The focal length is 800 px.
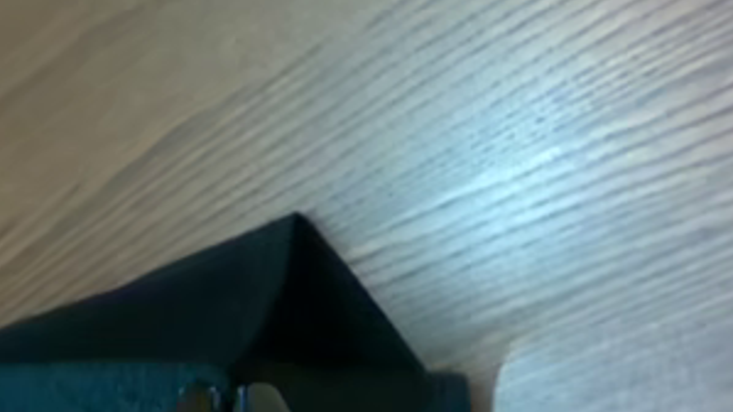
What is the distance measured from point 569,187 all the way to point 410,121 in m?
0.094

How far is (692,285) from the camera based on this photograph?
42.8cm

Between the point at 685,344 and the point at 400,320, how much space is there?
0.141 meters

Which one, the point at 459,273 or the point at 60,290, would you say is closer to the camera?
the point at 459,273

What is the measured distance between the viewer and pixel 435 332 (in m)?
0.462

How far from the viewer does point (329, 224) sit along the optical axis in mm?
484

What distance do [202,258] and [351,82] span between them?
0.146 m

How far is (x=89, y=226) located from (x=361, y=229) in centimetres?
19.6

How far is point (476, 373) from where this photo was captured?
1.491ft

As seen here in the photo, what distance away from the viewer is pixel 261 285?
472 mm

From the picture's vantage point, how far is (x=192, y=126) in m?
0.516

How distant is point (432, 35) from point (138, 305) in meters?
0.245

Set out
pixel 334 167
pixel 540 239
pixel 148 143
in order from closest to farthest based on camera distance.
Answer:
pixel 540 239, pixel 334 167, pixel 148 143

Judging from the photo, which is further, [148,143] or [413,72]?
[148,143]

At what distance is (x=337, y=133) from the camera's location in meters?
0.486

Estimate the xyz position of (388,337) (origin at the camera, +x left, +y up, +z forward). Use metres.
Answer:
(-0.011, -0.073, 0.467)

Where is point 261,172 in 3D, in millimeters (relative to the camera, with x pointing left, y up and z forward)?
(67, 21, 499)

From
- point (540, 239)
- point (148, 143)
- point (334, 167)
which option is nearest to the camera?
point (540, 239)

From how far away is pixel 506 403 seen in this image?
1.473ft

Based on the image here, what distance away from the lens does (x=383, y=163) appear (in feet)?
1.564

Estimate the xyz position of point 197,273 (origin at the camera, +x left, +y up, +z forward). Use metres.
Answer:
(0.106, -0.042, 0.493)

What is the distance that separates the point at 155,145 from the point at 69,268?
0.352ft
